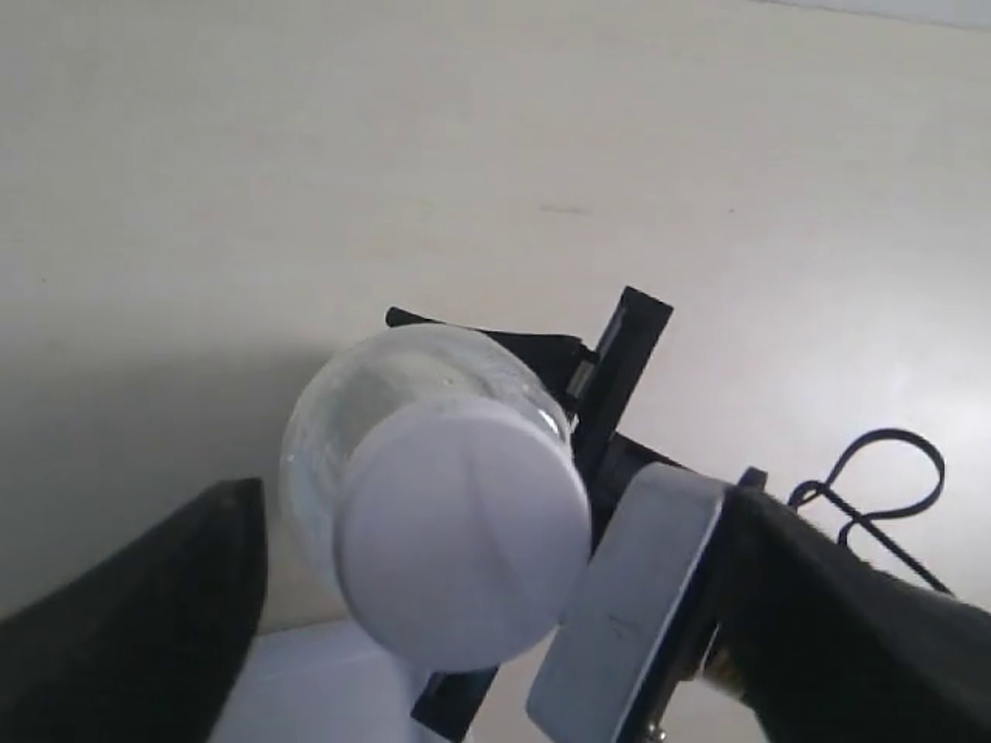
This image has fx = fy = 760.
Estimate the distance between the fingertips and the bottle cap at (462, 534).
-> 7 mm
